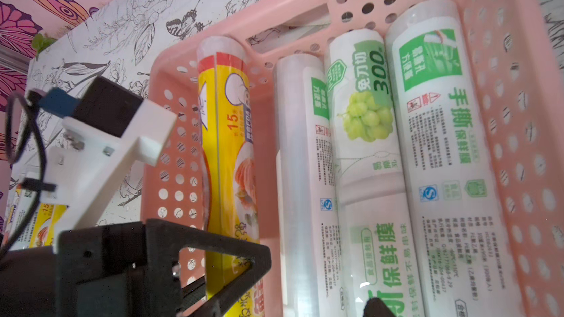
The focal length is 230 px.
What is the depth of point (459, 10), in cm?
15.1
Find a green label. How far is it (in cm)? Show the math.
Pixel: (430, 60)
Edges: (422, 34), (434, 78)
Apparent size = √((434 - 422)² + (78 - 34)²) = 46 px
Physical size ≈ 3.0 cm
Depth = focal length × physical size / apparent size = 230 × 3.0 / 46 = 15.0 cm
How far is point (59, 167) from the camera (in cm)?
11.4
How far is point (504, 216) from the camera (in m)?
0.13
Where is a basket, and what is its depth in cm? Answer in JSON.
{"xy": [562, 252], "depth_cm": 9.5}
